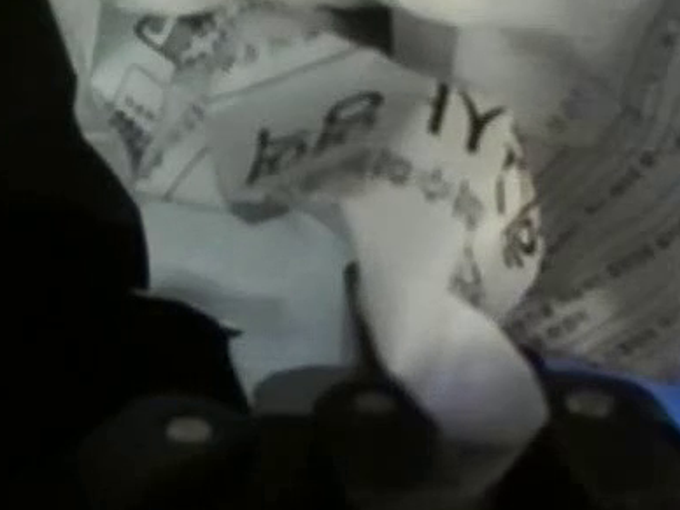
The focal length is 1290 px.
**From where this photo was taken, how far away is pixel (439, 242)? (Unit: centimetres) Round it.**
Along the camera's viewing axis, pixel (439, 242) is 14 centimetres out.

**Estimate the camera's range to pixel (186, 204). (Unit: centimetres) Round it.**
The z-distance from the camera to pixel (186, 204) is 15 centimetres.

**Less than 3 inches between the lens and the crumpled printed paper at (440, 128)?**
No

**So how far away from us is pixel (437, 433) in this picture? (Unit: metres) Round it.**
Looking through the camera, pixel (437, 433) is about 0.13 metres away.

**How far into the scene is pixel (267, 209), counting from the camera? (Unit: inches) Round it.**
Pixel (267, 209) appears at a camera distance of 6 inches.

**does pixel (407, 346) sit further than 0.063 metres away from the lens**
Yes

